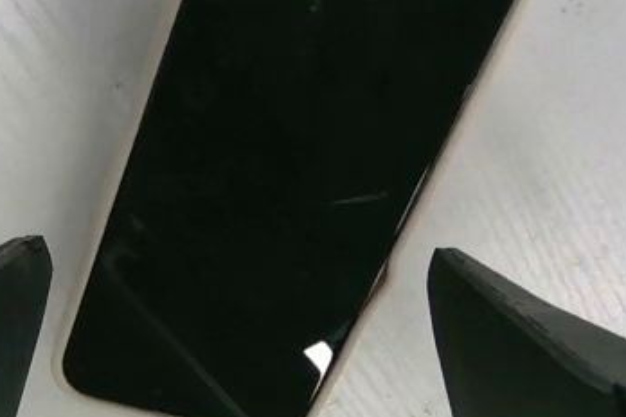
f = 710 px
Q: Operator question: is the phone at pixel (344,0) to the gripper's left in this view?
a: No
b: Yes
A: a
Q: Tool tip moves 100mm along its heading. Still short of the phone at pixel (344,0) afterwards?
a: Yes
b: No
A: b
